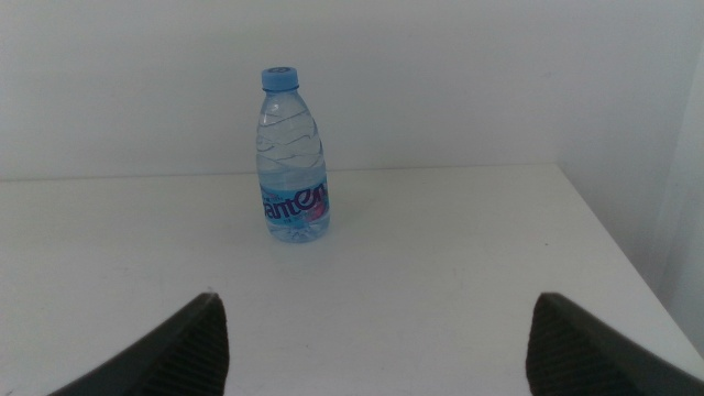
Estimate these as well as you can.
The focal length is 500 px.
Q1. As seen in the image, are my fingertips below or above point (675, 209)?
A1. below

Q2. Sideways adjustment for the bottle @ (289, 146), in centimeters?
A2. left by 6.5 cm

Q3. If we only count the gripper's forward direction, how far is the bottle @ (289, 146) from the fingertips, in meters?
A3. 0.341 m

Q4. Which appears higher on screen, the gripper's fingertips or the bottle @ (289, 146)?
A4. the bottle @ (289, 146)

